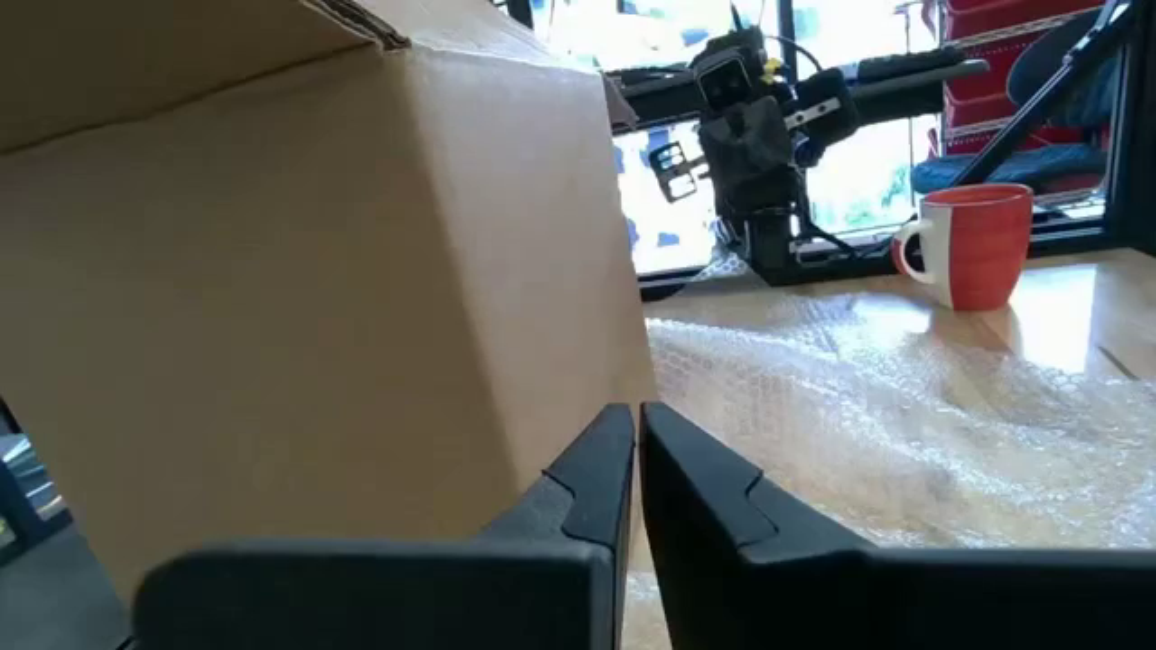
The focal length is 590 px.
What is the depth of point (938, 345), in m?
0.487
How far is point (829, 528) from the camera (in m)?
0.062
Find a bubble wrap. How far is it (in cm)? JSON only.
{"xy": [949, 445], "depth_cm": 36.6}
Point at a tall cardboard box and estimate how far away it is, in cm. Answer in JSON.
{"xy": [322, 334], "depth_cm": 19.9}
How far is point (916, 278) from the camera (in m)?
0.567
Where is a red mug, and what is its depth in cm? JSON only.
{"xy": [972, 226], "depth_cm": 50.1}
